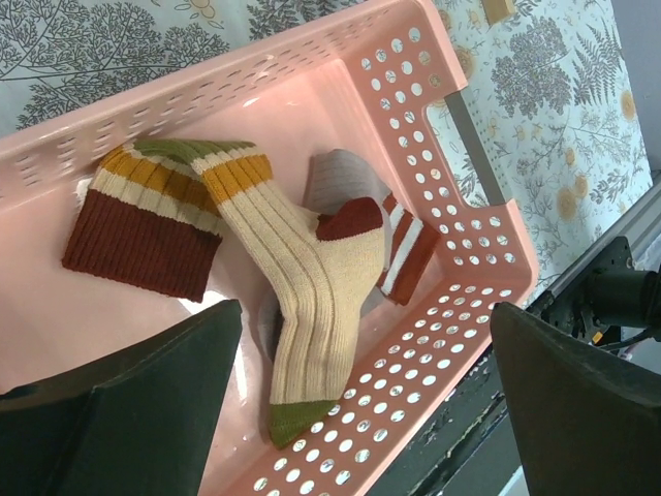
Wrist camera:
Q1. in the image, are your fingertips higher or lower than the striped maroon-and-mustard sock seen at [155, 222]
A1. lower

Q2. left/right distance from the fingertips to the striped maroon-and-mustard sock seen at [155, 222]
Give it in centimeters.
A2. left by 11.3 centimeters

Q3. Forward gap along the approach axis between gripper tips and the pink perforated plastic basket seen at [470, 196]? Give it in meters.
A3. 0.161 meters

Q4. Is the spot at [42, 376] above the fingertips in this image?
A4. no

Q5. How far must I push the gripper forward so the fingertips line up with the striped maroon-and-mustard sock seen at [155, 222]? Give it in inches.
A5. 3.1 inches

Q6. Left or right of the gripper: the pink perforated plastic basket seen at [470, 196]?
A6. right

